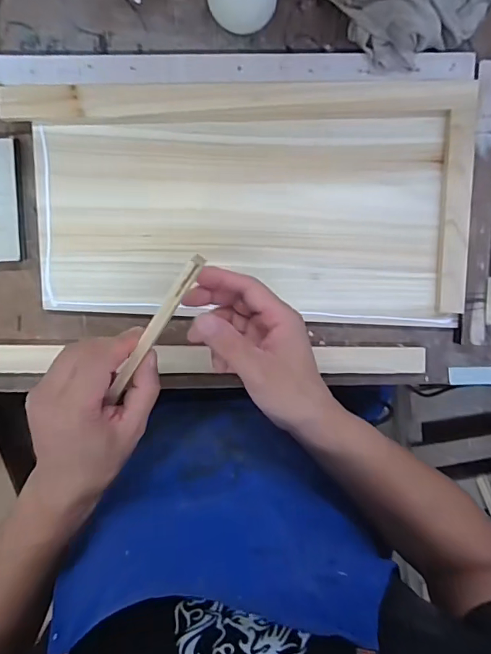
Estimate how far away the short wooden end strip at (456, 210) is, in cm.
44.0
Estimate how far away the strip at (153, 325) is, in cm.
32.3
